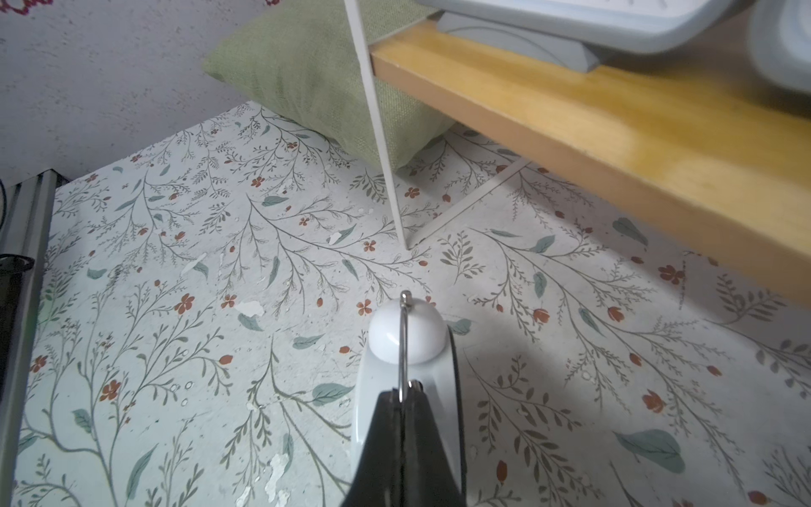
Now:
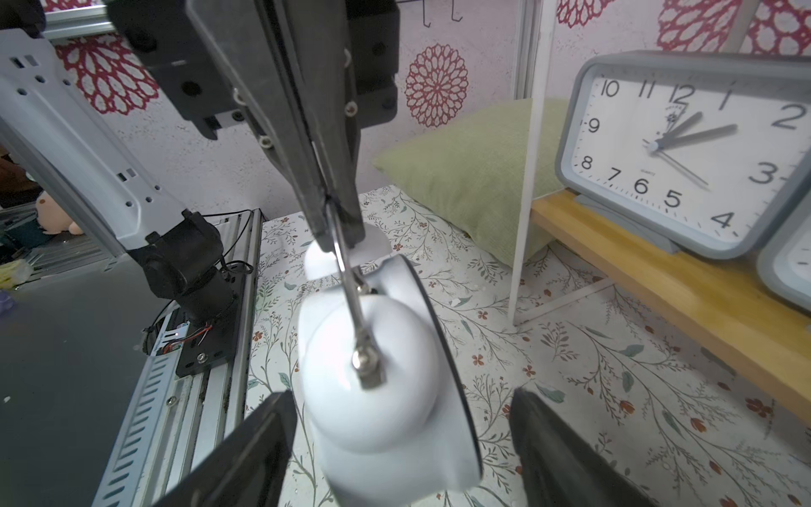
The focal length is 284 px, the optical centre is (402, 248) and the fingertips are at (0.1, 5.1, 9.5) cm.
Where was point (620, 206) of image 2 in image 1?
[498, 8]
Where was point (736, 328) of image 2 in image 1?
[699, 169]
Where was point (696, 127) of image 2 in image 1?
out of view
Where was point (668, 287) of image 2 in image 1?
[587, 128]
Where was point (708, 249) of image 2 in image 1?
[646, 36]
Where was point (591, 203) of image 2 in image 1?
[460, 24]
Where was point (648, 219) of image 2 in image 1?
[544, 16]
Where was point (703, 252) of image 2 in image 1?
[639, 45]
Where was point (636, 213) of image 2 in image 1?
[524, 12]
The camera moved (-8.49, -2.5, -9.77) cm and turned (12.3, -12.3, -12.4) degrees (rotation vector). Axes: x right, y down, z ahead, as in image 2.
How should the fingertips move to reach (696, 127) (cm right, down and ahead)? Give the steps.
In image 1: out of view, so can't triangulate
Estimated depth ≈ 17.8 cm
Right of the camera ≈ 18.5 cm
Down from the camera ≈ -7.1 cm
Offset = (right, down, depth) − fingertips = (18.5, -7.1, 17.8) − (0.1, 5.1, 9.5) = (18.4, -12.2, 8.3) cm
Would closing now pinch that exact spot? no
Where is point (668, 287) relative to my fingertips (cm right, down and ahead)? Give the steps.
In image 1: (587, 128)
Lens distortion: small, but non-square pixels can throw off triangulation
Estimated depth ≈ 17.6 cm
Right of the camera ≈ 16.6 cm
Down from the camera ≈ 2.3 cm
Offset = (right, down, depth) − fingertips = (16.6, 2.3, 17.6) − (0.1, 5.1, 9.5) = (16.5, -2.8, 8.1) cm
Would closing now pinch that exact spot? no
